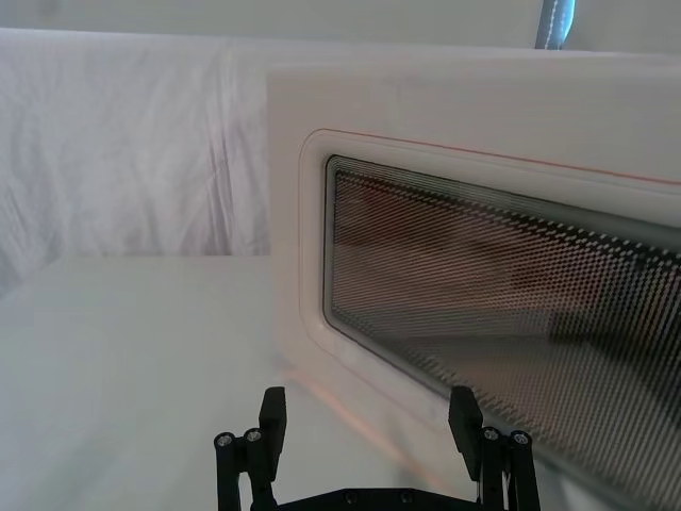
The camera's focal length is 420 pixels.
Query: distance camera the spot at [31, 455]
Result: 29.5 centimeters, roughly.
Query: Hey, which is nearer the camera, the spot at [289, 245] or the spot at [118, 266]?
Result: The spot at [289, 245] is closest.
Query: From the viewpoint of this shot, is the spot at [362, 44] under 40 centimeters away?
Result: No.
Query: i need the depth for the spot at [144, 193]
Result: I'd say 64.6 centimeters.
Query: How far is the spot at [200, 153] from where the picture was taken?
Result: I'd estimate 63.4 centimeters.
